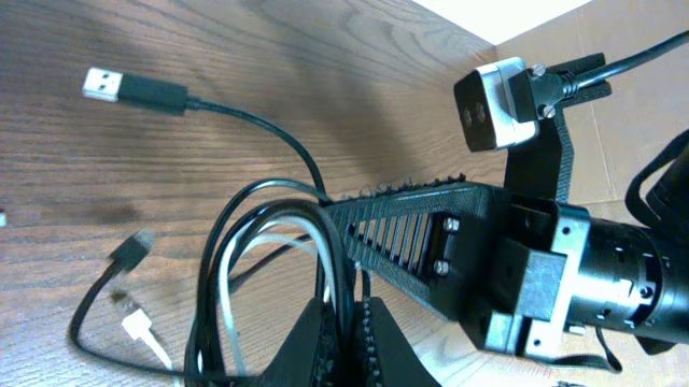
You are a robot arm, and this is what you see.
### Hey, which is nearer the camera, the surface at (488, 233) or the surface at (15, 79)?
the surface at (488, 233)

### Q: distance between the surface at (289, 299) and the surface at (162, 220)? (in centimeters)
13.3 cm

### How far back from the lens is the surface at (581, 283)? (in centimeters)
15.5 cm

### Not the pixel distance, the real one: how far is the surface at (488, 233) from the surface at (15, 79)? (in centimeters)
28.4 cm

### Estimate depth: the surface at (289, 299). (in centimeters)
32.6 cm

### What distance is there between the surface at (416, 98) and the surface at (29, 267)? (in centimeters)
49.4 cm

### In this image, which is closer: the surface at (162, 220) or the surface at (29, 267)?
the surface at (29, 267)

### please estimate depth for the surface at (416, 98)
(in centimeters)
55.0 cm

